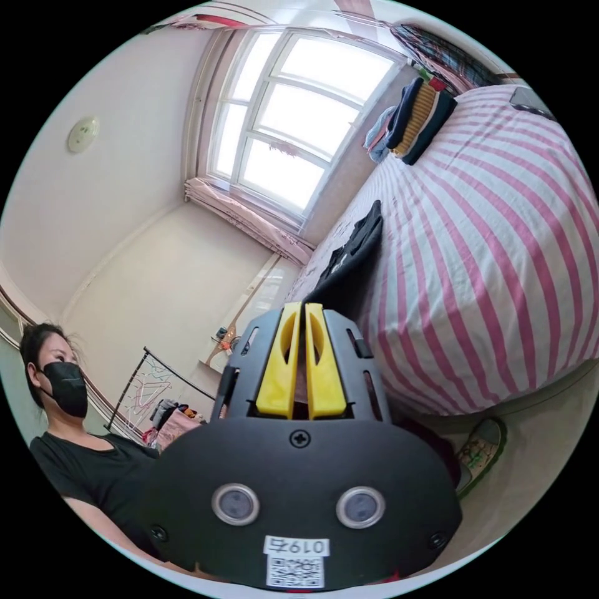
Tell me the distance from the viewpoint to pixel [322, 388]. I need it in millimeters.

The depth is 66 mm.

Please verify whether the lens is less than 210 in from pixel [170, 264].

yes

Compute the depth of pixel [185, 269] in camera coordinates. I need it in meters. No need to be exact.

2.27 m.

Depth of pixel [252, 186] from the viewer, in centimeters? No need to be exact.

268 cm.

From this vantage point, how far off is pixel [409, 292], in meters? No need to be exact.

Looks like 0.24 m.

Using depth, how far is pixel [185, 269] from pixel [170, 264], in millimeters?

approx 275 mm

